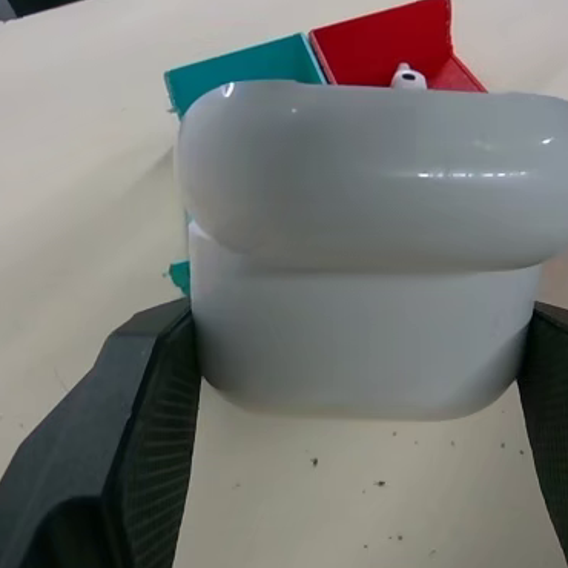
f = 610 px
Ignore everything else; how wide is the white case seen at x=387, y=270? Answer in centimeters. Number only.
5.0
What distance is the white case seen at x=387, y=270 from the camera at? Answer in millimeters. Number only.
81
